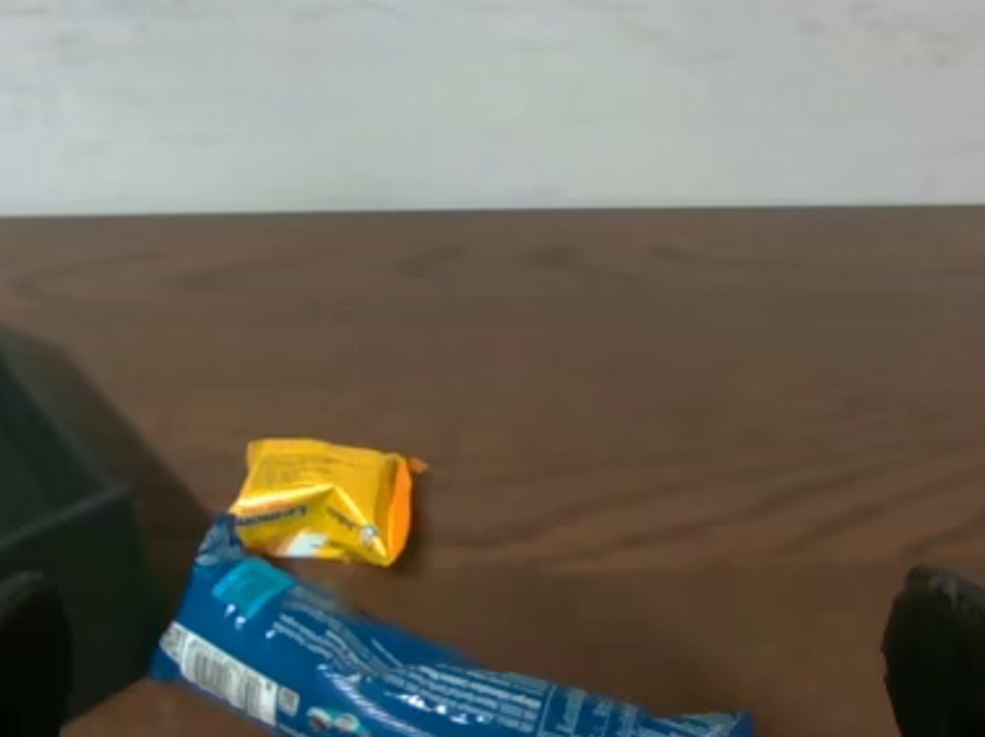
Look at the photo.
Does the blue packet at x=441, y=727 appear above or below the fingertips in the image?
below
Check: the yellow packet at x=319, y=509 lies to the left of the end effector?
yes
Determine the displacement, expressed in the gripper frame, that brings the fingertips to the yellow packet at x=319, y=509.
5.7 cm left, 11.8 cm down, 18.0 cm forward
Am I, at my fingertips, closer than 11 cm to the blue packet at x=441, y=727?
no
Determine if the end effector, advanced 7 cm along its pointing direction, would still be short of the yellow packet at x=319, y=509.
yes
